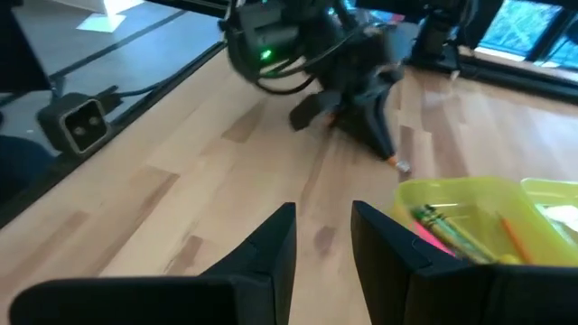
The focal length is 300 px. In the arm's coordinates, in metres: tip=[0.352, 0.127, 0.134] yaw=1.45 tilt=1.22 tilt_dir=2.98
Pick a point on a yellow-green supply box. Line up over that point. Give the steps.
Yellow-green supply box: pixel (470, 225)
Spot straight below the gripper: below the picture
Offset right in the picture ≈ 0.183 m
Offset up in the picture ≈ 0.115 m
Picture right, in the arm's axes = (cos(yaw), sin(yaw)) = (cos(1.45), sin(1.45)) = (0.121, 0.993)
Picture up, in the arm's axes = (-sin(yaw), cos(yaw)) = (-0.993, 0.121)
Move = offset right × picture right + offset up × picture up = 0.183 × (0.121, 0.993) + 0.115 × (-0.993, 0.121) = (-0.092, 0.196) m
Goal = tip + move = (0.352, 0.127) + (-0.092, 0.196) = (0.260, 0.323) m
Distance to move = √((-0.092)² + 0.196²) = 0.217 m
Lined up already (within 0.02 m)? 0.217 ≥ 0.02, so no
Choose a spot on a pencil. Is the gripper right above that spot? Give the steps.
Pencil: pixel (398, 162)
Spot straight below the gripper: below the picture
Offset right in the picture ≈ 0.131 m
Offset up in the picture ≈ 0.201 m
Picture right, in the arm's axes = (cos(yaw), sin(yaw)) = (cos(1.45), sin(1.45)) = (0.121, 0.993)
Picture up, in the arm's axes = (-sin(yaw), cos(yaw)) = (-0.993, 0.121)
Move = offset right × picture right + offset up × picture up = 0.131 × (0.121, 0.993) + 0.201 × (-0.993, 0.121) = (-0.184, 0.154) m
Goal = tip + move = (0.352, 0.127) + (-0.184, 0.154) = (0.168, 0.281) m
Distance to move = √((-0.184)² + 0.154²) = 0.240 m
Lined up (within 0.02 m)? 0.240 ≥ 0.02, so no
